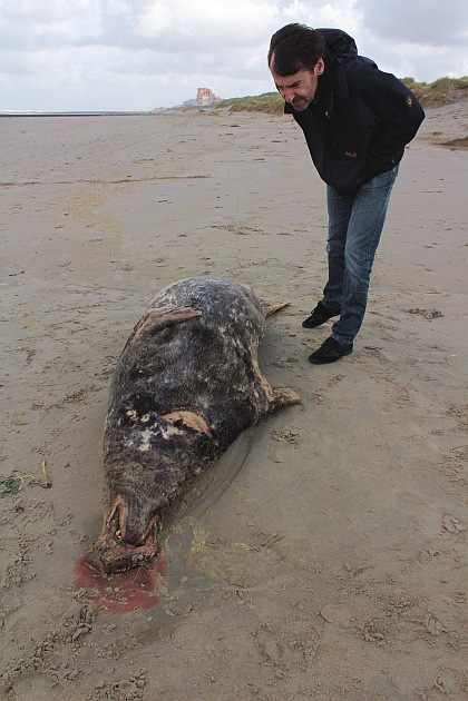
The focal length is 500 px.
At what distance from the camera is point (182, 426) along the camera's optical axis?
256 cm

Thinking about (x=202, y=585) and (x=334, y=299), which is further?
(x=334, y=299)

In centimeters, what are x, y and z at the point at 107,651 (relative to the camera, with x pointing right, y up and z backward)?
(-47, -111, -183)

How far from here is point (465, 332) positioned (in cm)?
390

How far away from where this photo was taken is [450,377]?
333cm

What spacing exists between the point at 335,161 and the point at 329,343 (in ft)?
4.03

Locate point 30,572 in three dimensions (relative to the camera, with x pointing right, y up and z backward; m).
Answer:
(-0.87, -0.95, -2.13)

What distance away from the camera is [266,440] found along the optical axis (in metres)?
2.83

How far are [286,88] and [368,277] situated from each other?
1.34 m

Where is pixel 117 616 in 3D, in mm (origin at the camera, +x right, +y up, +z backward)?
(-459, -1053, -1955)

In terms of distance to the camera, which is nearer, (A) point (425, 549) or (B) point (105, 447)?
(A) point (425, 549)

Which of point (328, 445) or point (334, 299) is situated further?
point (334, 299)

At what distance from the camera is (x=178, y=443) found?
2527 millimetres

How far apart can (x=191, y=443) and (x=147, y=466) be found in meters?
0.26

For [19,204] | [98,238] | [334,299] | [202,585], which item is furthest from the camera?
[19,204]

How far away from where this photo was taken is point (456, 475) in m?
2.53

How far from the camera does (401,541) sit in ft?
7.26

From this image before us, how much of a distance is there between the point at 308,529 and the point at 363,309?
5.90 ft

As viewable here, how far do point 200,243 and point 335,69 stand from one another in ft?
10.8

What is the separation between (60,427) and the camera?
2932 mm

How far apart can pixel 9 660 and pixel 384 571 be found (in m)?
1.49

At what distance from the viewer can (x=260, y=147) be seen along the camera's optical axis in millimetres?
12633

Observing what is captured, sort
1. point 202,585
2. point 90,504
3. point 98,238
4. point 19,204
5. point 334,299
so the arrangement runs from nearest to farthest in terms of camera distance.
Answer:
1. point 202,585
2. point 90,504
3. point 334,299
4. point 98,238
5. point 19,204
